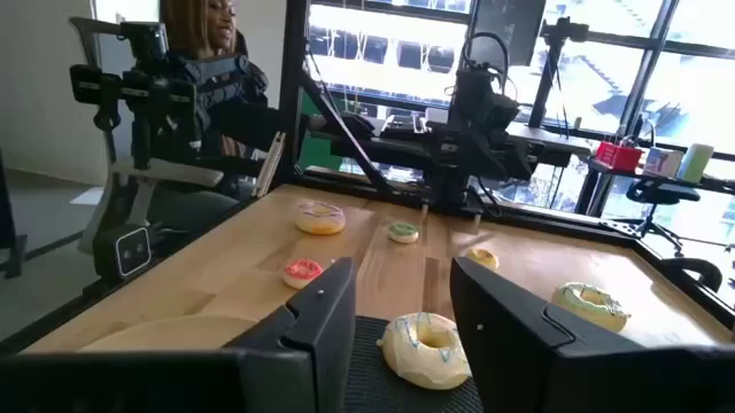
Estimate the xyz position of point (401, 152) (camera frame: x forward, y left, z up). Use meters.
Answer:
(1.098, -0.080, 0.167)

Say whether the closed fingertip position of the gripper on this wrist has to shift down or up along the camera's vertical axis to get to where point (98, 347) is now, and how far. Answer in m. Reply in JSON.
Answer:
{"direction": "down", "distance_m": 0.083}

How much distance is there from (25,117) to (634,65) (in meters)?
4.630

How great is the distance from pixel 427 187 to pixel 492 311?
742 millimetres

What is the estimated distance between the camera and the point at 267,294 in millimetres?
409

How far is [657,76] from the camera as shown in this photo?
312.0cm

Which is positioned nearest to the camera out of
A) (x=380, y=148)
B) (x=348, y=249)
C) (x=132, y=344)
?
(x=132, y=344)

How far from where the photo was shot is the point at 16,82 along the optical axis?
2.387 m

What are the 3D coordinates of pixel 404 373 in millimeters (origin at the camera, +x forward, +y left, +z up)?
(306, -25, -136)

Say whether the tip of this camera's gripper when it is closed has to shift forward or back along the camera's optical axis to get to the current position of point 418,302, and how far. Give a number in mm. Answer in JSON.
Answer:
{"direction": "forward", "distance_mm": 333}

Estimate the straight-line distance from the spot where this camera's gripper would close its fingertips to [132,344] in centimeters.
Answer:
27.6

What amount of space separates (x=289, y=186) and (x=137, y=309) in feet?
1.501

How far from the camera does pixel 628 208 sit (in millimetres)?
3378

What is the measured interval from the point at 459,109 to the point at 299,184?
0.371 meters

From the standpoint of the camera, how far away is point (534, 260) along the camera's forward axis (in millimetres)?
612

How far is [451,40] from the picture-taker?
337.2 centimetres

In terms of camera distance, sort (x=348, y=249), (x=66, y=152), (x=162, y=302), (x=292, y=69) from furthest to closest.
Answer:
(x=66, y=152) > (x=292, y=69) > (x=348, y=249) > (x=162, y=302)

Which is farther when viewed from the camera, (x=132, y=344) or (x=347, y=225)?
(x=347, y=225)

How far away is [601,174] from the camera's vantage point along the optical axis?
9.918 feet

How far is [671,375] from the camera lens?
0.038 m

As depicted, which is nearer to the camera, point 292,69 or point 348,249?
point 348,249

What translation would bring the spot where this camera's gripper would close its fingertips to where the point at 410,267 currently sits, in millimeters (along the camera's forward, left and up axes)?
(413, -40, -64)

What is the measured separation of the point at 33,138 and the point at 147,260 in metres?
2.994

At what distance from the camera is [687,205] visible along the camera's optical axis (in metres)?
3.290

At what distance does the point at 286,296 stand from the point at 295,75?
47.4cm

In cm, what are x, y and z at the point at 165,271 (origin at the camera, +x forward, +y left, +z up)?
(41.8, 23.5, -7.1)

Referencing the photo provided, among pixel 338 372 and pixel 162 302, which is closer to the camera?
pixel 338 372
